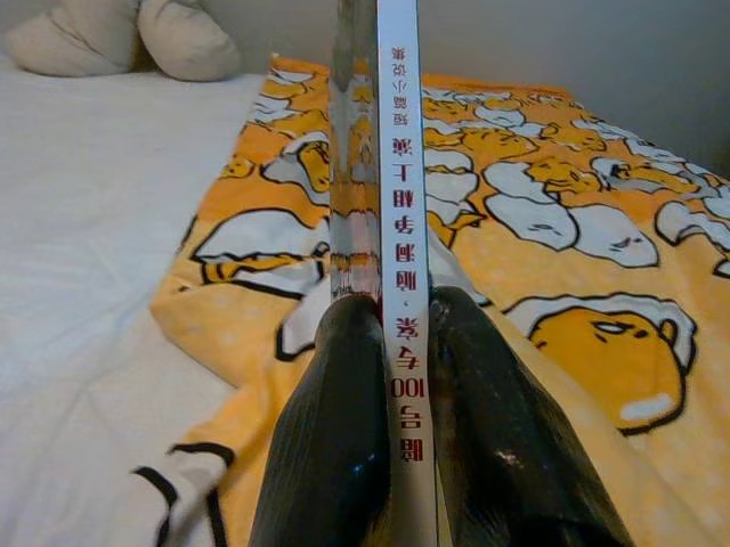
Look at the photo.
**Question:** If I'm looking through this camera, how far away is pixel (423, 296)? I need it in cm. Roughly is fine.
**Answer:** The camera sees pixel (423, 296) at a depth of 9 centimeters.

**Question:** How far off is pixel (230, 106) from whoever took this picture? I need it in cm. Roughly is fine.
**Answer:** Pixel (230, 106) has a depth from the camera of 86 centimeters.

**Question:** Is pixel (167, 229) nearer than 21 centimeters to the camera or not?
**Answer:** no

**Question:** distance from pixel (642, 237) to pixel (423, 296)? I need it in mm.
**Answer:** The estimated distance from pixel (423, 296) to pixel (642, 237) is 517 millimeters.

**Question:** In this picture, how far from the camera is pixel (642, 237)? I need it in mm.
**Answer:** The z-distance from the camera to pixel (642, 237) is 508 millimeters.

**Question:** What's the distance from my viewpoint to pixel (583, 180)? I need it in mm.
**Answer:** Pixel (583, 180) lies at roughly 650 millimeters from the camera.

